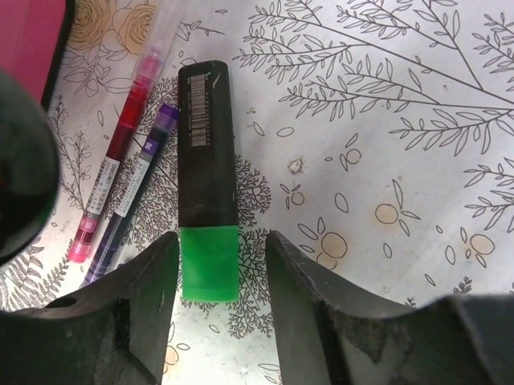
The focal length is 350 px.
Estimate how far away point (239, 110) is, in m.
0.160
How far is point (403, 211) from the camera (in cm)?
13.6
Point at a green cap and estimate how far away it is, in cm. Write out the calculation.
Location: (209, 244)
Opposite edges: (209, 227), (210, 301)
Size in the image = sqrt((210 - 209)^2 + (301 - 227)^2) = 74 px
Actual size: about 3.1 cm
Depth = focal length * actual size / size in the image = 350 * 3.1 / 74 = 14.7 cm
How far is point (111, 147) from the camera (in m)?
0.173
